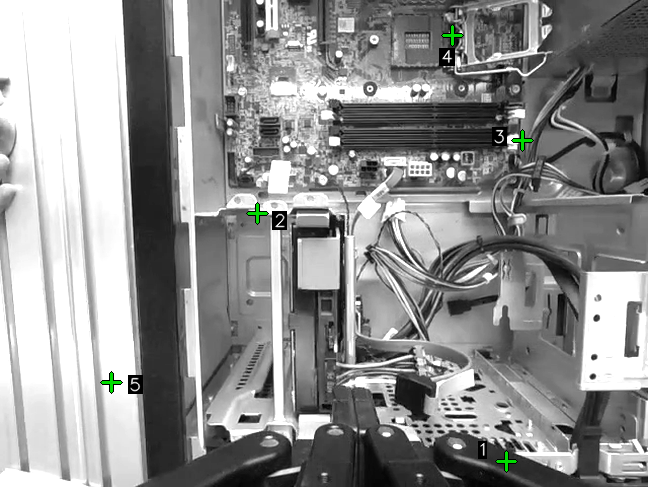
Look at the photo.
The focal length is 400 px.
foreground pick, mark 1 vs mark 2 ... Mark 1.
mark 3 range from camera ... 32.7 centimeters.
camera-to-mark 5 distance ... 37.2 centimeters.
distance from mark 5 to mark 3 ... 42.2 centimeters.
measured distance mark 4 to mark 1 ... 32.1 centimeters.
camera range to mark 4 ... 31.9 centimeters.
